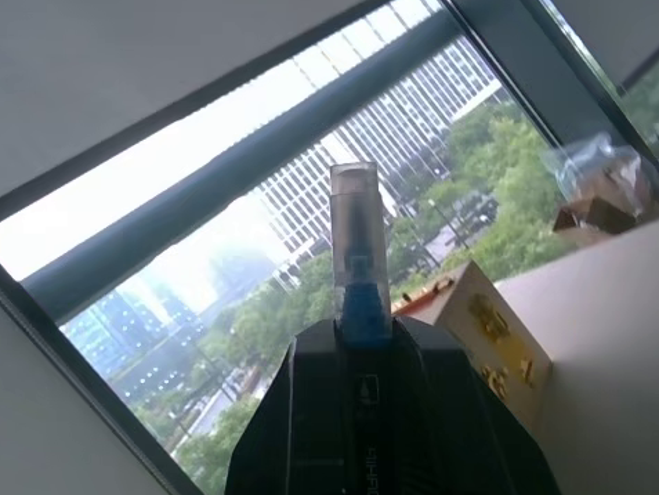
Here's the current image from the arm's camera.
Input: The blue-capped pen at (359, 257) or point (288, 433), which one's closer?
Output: point (288, 433)
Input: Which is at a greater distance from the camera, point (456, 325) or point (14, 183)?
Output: point (14, 183)
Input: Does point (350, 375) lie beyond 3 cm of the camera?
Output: yes
